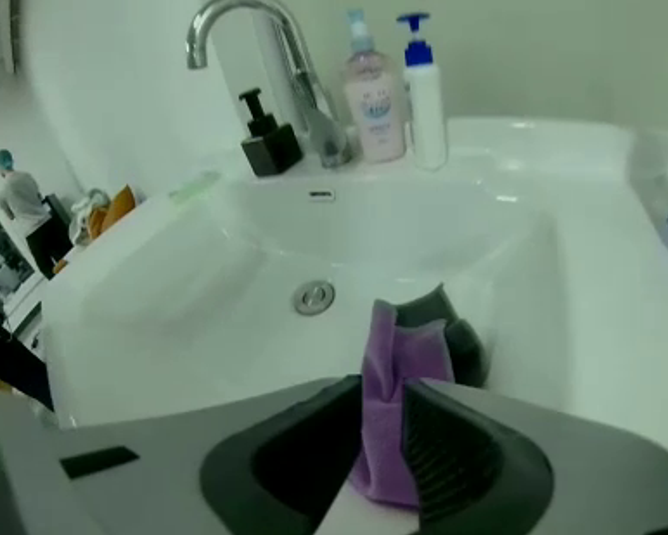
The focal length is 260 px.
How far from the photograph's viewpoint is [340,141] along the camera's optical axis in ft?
1.149

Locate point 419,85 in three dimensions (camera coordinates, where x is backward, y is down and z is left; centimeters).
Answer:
(-22.1, -18.6, -8.1)

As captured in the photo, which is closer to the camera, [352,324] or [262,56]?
[352,324]

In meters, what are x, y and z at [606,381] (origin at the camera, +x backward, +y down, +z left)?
(-0.088, 0.066, -0.141)

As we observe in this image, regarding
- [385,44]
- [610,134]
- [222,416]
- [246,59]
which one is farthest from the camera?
[246,59]

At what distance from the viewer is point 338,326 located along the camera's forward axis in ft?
1.164

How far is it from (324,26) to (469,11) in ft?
1.001

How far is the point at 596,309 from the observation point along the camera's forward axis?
119mm

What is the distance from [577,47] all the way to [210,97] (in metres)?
0.738

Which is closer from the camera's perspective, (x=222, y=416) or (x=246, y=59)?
(x=222, y=416)

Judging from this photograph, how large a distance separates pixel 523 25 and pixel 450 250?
429 mm

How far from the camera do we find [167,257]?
0.477 meters

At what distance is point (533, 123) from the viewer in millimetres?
235

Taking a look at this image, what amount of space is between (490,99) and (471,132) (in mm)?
214

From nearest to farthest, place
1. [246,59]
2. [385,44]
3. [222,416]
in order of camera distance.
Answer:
[222,416]
[385,44]
[246,59]

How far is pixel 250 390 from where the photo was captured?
330mm

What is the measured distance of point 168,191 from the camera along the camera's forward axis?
617 mm

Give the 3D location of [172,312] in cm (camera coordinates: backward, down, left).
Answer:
(-46.8, 8.5, 30.4)

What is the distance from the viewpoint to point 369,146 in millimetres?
326

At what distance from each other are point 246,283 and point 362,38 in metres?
0.417

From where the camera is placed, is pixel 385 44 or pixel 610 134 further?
pixel 385 44

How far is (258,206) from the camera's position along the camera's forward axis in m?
0.467

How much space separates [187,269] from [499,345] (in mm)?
533
